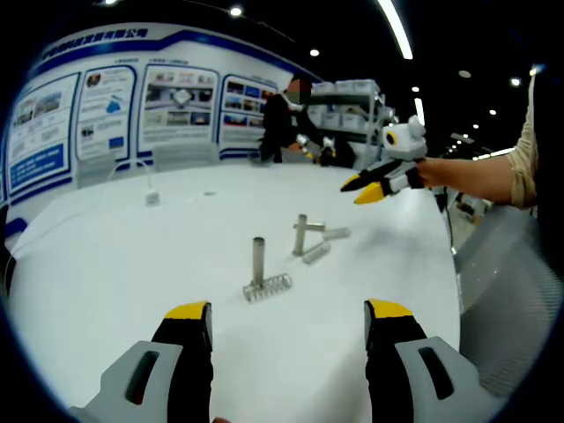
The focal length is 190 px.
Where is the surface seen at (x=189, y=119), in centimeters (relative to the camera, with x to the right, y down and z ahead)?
(-109.2, -110.3, 171.6)

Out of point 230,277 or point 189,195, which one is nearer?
point 230,277

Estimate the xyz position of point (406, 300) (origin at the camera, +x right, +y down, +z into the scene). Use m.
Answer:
(0.149, 0.102, 0.176)

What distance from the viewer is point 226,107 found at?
197.8 centimetres

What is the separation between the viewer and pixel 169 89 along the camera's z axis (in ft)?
4.558

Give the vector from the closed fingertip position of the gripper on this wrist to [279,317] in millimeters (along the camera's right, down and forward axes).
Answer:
(-8, 36, 42)

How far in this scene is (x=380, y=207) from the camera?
0.544m

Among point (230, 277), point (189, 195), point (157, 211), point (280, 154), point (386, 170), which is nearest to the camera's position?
point (230, 277)

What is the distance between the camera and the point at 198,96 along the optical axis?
65.96 inches

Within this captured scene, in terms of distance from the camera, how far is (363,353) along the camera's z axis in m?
0.118

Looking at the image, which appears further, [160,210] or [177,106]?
[177,106]

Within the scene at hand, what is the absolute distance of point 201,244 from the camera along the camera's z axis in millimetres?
257

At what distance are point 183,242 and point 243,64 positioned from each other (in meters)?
2.656

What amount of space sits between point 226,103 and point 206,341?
8.211ft

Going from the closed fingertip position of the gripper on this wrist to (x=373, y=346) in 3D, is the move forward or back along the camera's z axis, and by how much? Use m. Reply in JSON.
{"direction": "back", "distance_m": 0.049}

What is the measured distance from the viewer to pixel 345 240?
1.034 ft

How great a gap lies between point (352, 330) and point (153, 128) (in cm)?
221.9

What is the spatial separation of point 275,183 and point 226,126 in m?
1.875

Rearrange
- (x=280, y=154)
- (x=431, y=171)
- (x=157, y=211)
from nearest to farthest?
(x=431, y=171) < (x=157, y=211) < (x=280, y=154)

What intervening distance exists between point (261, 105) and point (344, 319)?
9.140ft

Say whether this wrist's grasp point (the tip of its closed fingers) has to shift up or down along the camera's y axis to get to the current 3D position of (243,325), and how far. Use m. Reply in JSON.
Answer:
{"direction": "down", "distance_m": 0.039}

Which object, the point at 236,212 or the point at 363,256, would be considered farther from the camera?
the point at 236,212

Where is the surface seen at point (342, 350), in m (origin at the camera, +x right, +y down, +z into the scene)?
(0.049, 0.114, 0.123)

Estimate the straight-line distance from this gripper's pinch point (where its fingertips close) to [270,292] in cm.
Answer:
7.6

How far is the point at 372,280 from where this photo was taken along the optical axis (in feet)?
0.704

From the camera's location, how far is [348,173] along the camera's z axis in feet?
4.216

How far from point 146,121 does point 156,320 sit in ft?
6.958
